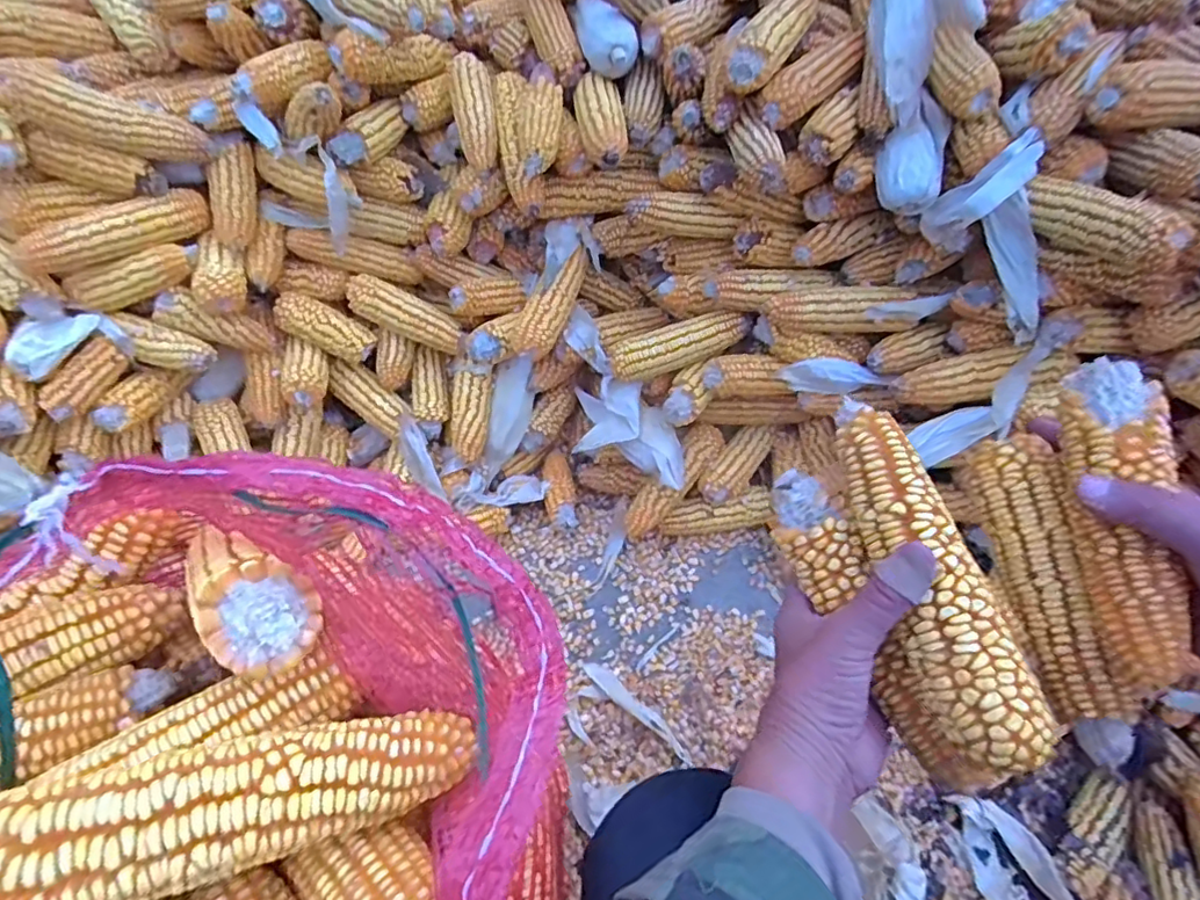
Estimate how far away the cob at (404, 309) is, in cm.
82.8
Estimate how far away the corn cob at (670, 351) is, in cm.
80.9
